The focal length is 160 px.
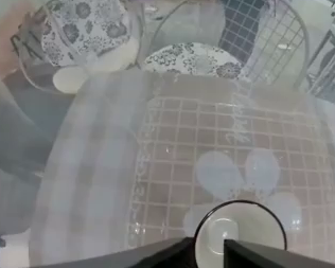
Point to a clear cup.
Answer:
(237, 231)

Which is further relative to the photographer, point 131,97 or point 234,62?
point 234,62

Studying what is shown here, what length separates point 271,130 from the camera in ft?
0.779

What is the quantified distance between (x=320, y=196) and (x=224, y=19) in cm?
63.2

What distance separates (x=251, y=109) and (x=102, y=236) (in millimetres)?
315

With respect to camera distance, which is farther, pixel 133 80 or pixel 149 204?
pixel 133 80

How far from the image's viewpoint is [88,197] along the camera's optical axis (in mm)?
227

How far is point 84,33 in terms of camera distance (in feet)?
2.313

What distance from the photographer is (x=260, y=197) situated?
0.189 m

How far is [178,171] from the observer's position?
22.7 centimetres

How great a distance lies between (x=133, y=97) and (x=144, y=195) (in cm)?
17.9

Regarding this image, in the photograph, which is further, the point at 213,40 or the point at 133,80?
the point at 213,40

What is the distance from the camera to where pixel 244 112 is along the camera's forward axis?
0.856 feet

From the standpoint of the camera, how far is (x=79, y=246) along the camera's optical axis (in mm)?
192

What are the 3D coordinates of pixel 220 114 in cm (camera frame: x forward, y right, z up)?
(26.5, 9.0, 3.6)

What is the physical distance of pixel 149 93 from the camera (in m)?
0.306

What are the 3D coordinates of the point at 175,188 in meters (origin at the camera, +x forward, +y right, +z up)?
(0.216, 0.009, -0.076)

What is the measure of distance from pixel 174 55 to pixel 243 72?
263mm
